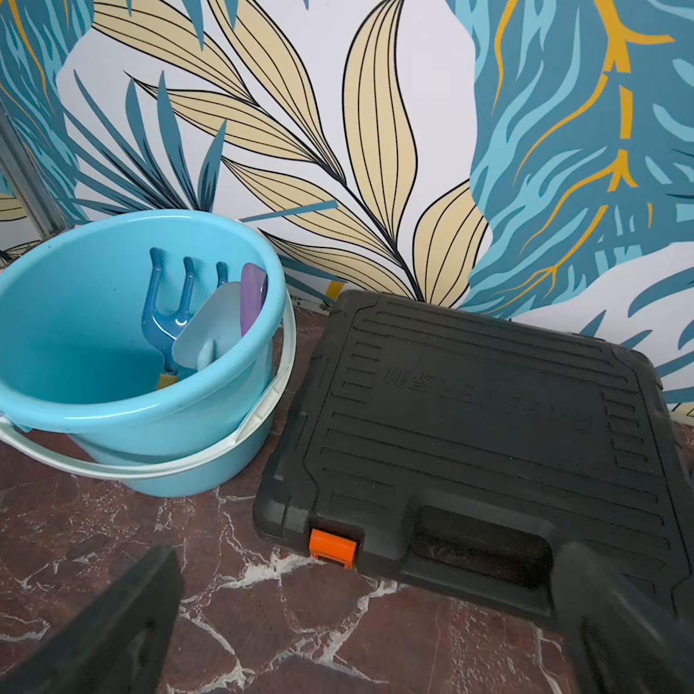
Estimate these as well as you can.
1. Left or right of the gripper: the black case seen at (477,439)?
Right, judging by the image.
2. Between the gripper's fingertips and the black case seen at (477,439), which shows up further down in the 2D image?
The gripper's fingertips are further down in the 2D image.
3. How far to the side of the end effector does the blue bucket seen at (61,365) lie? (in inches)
I'd say 10.4 in left.
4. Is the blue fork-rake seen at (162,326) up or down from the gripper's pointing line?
The gripper should go down.
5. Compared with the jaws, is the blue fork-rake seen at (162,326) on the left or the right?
Left, that's it.
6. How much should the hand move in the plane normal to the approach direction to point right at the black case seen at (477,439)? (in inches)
Go 3.9 in right and 5.6 in down.
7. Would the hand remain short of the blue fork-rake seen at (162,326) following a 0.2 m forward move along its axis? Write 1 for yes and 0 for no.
1
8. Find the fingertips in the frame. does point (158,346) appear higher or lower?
Point (158,346) is higher in the frame.
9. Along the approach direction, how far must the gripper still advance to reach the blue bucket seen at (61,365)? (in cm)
It's 22.7 cm.
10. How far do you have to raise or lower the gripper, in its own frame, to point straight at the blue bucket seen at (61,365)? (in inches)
Move 3.1 in down.
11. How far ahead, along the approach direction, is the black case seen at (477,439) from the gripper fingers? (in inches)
About 8.5 in along the axis.
